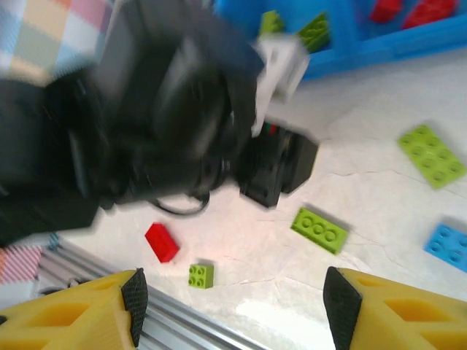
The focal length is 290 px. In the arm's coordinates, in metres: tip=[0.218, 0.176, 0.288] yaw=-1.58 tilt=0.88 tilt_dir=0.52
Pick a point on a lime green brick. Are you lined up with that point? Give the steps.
Lime green brick: at (440, 167)
Going straight down, the gripper lands at: (364, 261)
Offset right in the picture ~ 0.084 m
Offset up in the picture ~ 0.091 m
Picture right, in the arm's axes = (cos(yaw), sin(yaw)) = (cos(-1.58), sin(-1.58)) = (-0.009, -1.000)
Picture up, in the arm's axes = (-sin(yaw), cos(yaw)) = (1.000, -0.009)
Move = offset right * picture right + offset up * picture up = 0.084 * (-0.009, -1.000) + 0.091 * (1.000, -0.009) = (0.090, -0.085) m
Goal = tip + move = (0.218, 0.176) + (0.090, -0.085) = (0.308, 0.091) m
Length of the move = sqrt(0.090**2 + (-0.085)**2) = 0.124 m
Lined up (within 0.02 m)? 0.124 >= 0.02, so no
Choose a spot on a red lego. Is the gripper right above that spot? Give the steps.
Red lego: at (164, 247)
Going straight down, the gripper lands at: (364, 261)
Offset right in the picture ~ -0.297 m
Offset up in the picture ~ 0.022 m
Picture right, in the arm's axes = (cos(yaw), sin(yaw)) = (cos(-1.58), sin(-1.58)) = (-0.009, -1.000)
Picture up, in the arm's axes = (-sin(yaw), cos(yaw)) = (1.000, -0.009)
Move = offset right * picture right + offset up * picture up = -0.297 * (-0.009, -1.000) + 0.022 * (1.000, -0.009) = (0.025, 0.297) m
Goal = tip + move = (0.218, 0.176) + (0.025, 0.297) = (0.243, 0.473) m
Length of the move = sqrt(0.025**2 + 0.297**2) = 0.298 m
Lined up (within 0.02 m)? 0.298 >= 0.02, so no
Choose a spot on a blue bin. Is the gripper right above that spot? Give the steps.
Blue bin: at (362, 43)
Going straight down, the gripper lands at: (364, 261)
Offset right in the picture ~ 0.036 m
Offset up in the picture ~ 0.227 m
Picture right, in the arm's axes = (cos(yaw), sin(yaw)) = (cos(-1.58), sin(-1.58)) = (-0.009, -1.000)
Picture up, in the arm's axes = (-sin(yaw), cos(yaw)) = (1.000, -0.009)
Move = offset right * picture right + offset up * picture up = 0.036 * (-0.009, -1.000) + 0.227 * (1.000, -0.009) = (0.227, -0.038) m
Goal = tip + move = (0.218, 0.176) + (0.227, -0.038) = (0.445, 0.138) m
Length of the move = sqrt(0.227**2 + (-0.038)**2) = 0.230 m
Lined up (within 0.02 m)? 0.230 >= 0.02, so no
